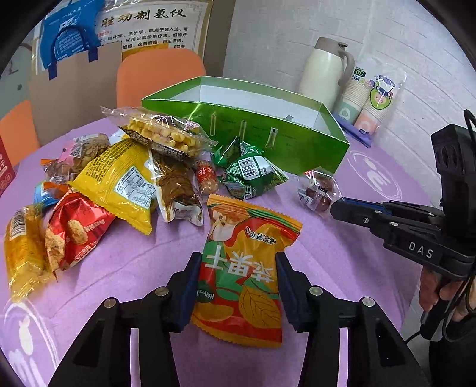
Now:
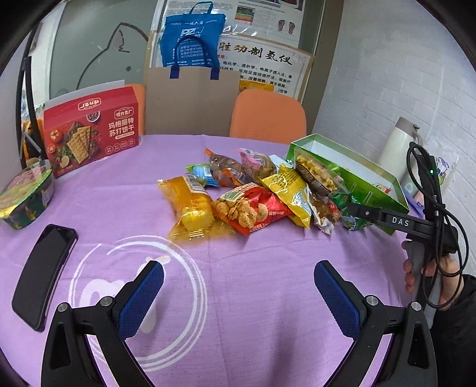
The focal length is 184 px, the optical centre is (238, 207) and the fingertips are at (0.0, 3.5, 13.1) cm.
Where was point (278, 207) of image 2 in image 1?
[94, 215]
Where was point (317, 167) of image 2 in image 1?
[150, 123]
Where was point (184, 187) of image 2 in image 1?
[8, 236]
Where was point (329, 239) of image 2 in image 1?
[202, 232]
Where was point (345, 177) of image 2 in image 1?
[227, 119]
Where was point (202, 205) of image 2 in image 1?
[21, 251]
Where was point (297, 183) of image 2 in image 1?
[124, 161]
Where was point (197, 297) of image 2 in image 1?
[54, 362]
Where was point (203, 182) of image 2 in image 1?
[39, 207]
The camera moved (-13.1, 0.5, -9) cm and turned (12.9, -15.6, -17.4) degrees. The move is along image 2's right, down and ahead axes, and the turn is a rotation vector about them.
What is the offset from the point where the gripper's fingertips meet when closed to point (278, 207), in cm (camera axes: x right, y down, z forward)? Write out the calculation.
In image 1: (94, 215)
Lens distortion: too large to triangulate
Depth ≈ 22.5 cm
Right of the camera = (x - centre x) × depth / focal length = (278 - 238) × 22.5 / 184 = 4.9 cm
Down from the camera = (y - centre y) × depth / focal length = (207 - 207) × 22.5 / 184 = 0.0 cm
Offset = (right, down, depth) - fingertips = (4.9, 0.0, 22.5) - (0.0, 3.5, 13.1) = (4.9, -3.5, 9.4) cm
Between the fingers? no
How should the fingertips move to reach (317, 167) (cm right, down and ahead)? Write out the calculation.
In image 1: (150, 123)
Lens distortion: too large to triangulate
Depth ≈ 24.7 cm
Right of the camera ≈ 11.6 cm
Down from the camera ≈ -5.8 cm
Offset = (right, down, depth) - fingertips = (11.6, -5.8, 24.7) - (0.0, 3.5, 13.1) = (11.6, -9.3, 11.6) cm
Between the fingers? no
